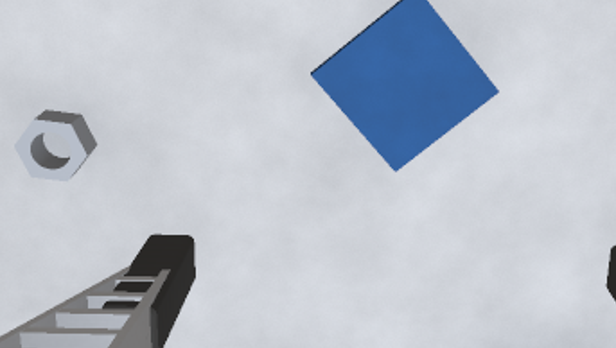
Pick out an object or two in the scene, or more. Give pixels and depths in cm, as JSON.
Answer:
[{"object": "tile", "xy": [404, 79], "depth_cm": 36.7}, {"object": "nut", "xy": [45, 158], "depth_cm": 38.8}]

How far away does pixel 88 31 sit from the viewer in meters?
0.370

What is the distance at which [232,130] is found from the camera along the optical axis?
388 millimetres

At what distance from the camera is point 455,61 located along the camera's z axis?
0.363 meters

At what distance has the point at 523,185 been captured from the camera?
15.59 inches

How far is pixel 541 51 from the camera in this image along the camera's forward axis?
0.366 meters
